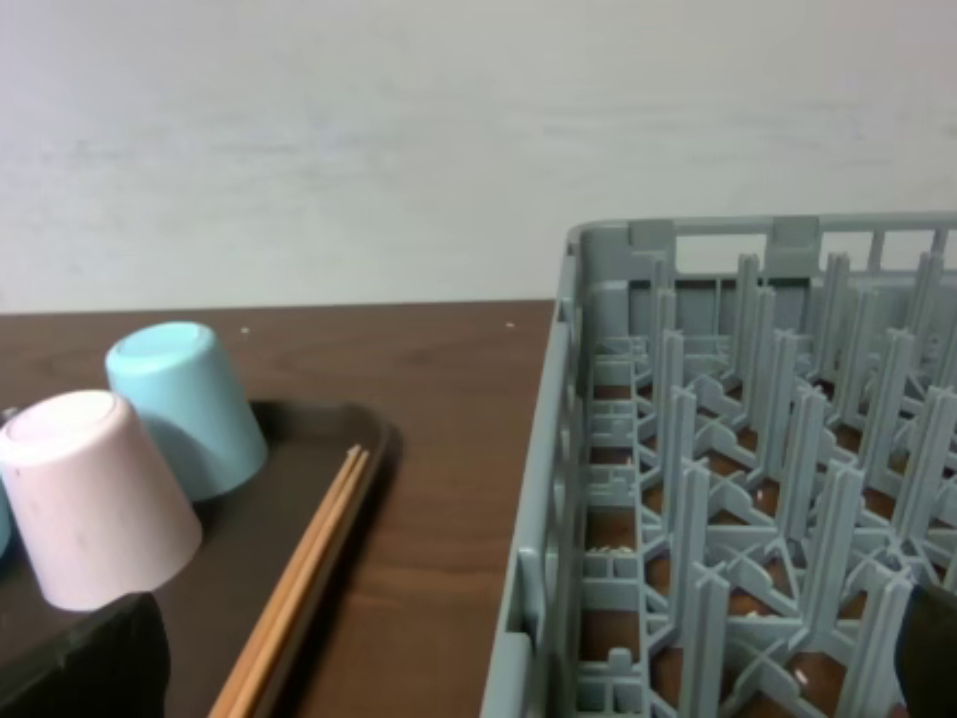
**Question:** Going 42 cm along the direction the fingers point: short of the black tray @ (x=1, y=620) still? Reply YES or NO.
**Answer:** NO

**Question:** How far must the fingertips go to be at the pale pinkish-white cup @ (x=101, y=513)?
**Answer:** Approximately 29.3 cm

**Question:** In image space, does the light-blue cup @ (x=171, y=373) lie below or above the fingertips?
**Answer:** Above

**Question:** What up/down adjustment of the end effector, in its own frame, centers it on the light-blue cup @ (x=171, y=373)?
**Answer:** Down 7.3 cm

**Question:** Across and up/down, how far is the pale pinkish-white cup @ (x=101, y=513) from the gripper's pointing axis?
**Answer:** Left 19.5 cm; down 10.9 cm

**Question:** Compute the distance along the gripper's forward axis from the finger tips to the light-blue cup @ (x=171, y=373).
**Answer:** Approximately 26.4 cm

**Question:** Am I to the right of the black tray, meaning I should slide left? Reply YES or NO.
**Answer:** YES

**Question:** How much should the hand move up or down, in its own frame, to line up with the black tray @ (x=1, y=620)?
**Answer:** Down 16.1 cm

